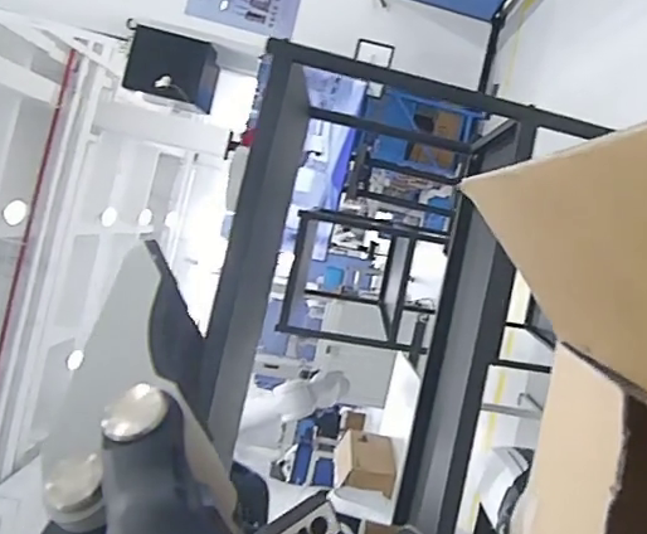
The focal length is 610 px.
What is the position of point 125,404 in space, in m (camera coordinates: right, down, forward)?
(-0.025, 0.017, 0.091)

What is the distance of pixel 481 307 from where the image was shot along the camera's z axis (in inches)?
32.68

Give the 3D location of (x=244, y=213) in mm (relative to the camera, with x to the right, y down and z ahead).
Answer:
(-96, -63, 795)

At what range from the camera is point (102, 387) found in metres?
0.10

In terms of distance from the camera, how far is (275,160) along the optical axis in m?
0.83

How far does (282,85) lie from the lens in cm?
78.0

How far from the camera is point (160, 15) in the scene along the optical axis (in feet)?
9.53

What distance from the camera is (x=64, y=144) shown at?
16.770 ft

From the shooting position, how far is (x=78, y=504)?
8.7 cm

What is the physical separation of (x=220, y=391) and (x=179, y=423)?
773mm

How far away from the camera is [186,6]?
2.89 metres

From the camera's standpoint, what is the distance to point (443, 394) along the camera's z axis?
3.204 feet

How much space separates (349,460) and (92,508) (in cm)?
182.0

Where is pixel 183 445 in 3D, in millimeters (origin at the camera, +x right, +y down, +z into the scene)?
(-17, 22, 87)
